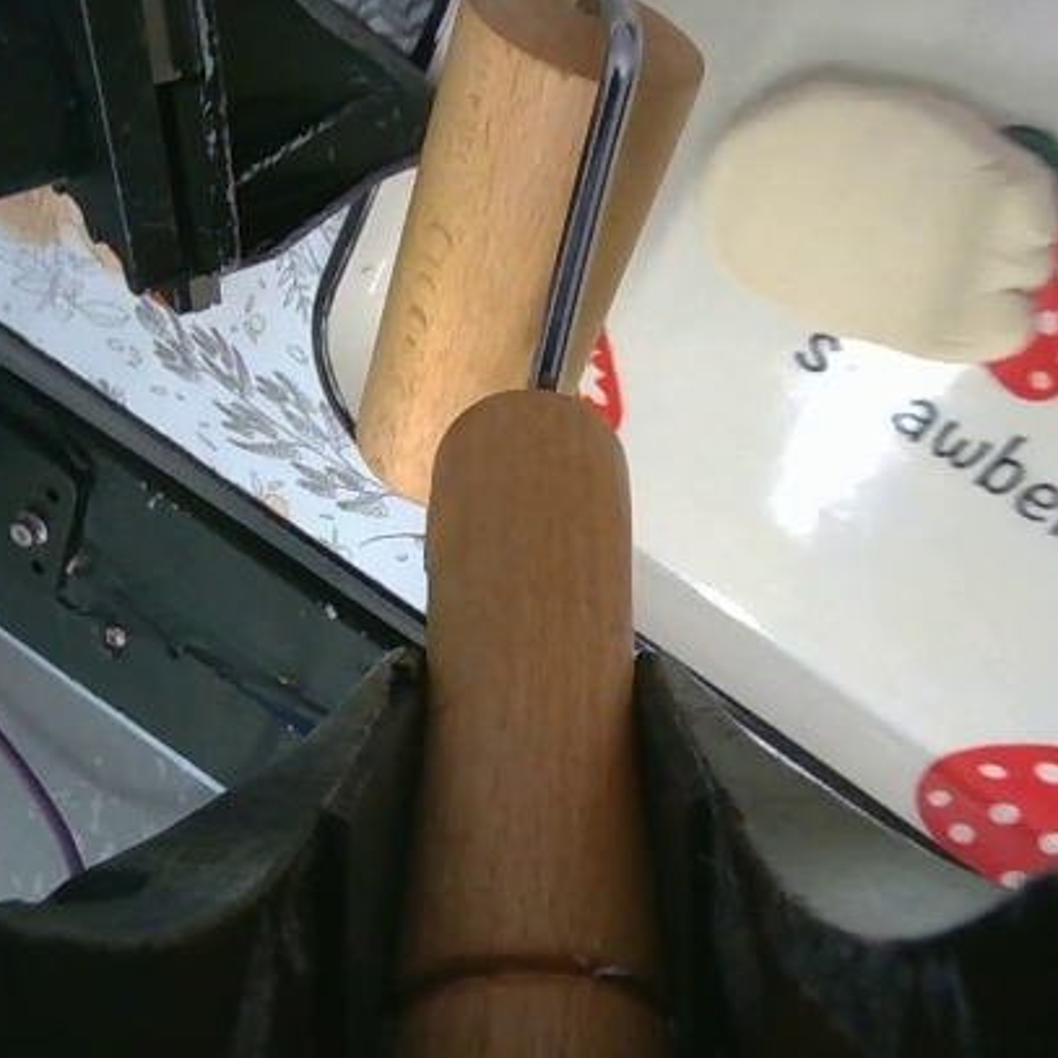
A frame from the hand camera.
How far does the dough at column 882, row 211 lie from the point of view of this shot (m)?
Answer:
Its depth is about 0.268 m.
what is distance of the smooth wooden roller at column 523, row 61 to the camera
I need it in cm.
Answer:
It's 16.2 cm away.
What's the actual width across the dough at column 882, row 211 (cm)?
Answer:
I'd put it at 5.9 cm.
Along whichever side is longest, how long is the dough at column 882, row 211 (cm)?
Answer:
Best guess, 8.5 cm.
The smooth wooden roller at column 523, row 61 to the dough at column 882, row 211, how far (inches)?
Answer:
They're about 5.3 in apart.
